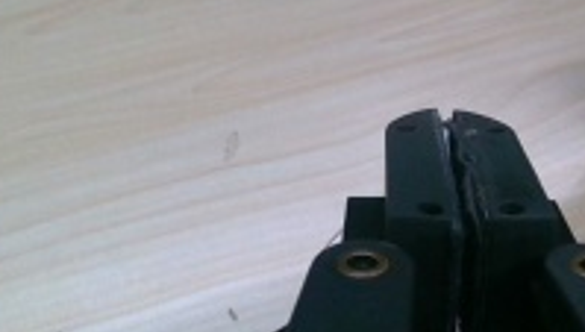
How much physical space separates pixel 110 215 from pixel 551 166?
7.81 inches

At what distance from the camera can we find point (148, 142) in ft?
1.014

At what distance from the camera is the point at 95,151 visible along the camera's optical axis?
308mm

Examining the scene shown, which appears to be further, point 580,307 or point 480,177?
point 480,177

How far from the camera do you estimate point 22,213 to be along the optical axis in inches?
11.48

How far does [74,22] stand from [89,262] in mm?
149

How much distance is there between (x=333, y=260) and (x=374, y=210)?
0.021 m

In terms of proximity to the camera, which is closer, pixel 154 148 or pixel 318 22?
pixel 154 148

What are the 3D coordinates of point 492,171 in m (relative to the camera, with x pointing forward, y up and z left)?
(0.090, -0.001, -0.029)

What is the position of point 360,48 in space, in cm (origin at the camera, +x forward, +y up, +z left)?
(33.7, 6.3, -3.7)

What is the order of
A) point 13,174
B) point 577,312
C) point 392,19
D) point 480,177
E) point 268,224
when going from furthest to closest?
point 392,19 > point 13,174 > point 268,224 > point 480,177 > point 577,312

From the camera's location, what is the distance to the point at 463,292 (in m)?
0.084

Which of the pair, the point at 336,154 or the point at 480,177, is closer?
the point at 480,177

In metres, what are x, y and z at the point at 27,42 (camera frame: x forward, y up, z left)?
(0.352, 0.065, 0.135)

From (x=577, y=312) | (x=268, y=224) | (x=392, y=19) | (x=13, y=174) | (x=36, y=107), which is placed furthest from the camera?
(x=392, y=19)

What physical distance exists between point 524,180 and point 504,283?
1.6cm

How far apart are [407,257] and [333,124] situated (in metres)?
0.236

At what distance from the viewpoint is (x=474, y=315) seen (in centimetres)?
8.2

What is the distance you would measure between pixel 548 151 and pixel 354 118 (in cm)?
9.5

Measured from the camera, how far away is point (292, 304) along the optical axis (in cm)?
25.7

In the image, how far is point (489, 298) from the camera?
8.0 cm

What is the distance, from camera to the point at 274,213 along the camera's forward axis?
0.282 metres

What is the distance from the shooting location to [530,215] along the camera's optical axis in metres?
0.078
